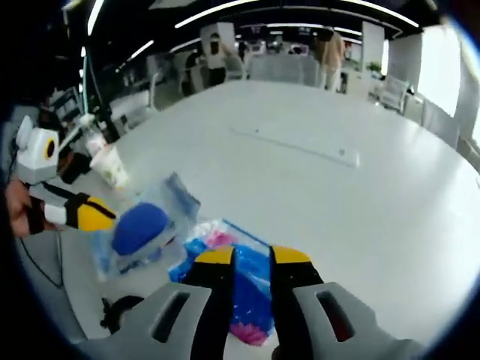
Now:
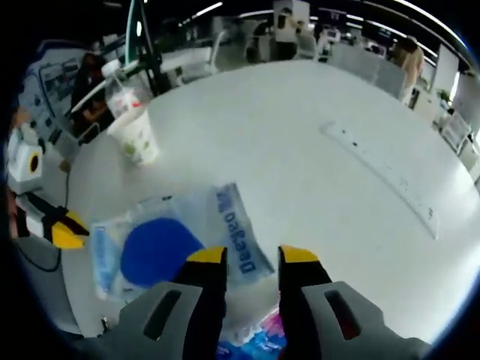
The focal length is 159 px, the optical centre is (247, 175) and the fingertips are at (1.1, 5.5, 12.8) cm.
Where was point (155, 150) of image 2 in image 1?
[125, 173]
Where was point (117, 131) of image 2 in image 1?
[97, 163]
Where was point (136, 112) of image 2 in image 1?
[107, 148]
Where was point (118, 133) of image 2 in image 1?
[98, 164]
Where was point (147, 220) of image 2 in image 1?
[128, 208]
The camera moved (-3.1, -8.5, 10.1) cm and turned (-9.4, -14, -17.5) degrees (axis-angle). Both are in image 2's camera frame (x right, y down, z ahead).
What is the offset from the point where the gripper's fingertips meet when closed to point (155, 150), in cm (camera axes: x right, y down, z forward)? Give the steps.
In image 1: (125, 173)
Lens distortion: too large to triangulate
Depth ≈ 21.8 cm
Right of the camera ≈ -14.5 cm
Down from the camera ≈ -4.0 cm
Offset = (right, down, depth) - fingertips = (-14.5, -4.0, 21.8) - (1.1, 5.5, 12.8) = (-15.6, -9.5, 9.0) cm
Would closing now pinch that exact spot? no
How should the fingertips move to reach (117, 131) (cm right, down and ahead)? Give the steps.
In image 1: (97, 163)
Lens distortion: too large to triangulate
Depth ≈ 15.2 cm
Right of the camera ≈ -17.3 cm
Down from the camera ≈ -5.9 cm
Offset = (right, down, depth) - fingertips = (-17.3, -5.9, 15.2) - (1.1, 5.5, 12.8) = (-18.4, -11.4, 2.4) cm
Would closing now pinch that exact spot? no
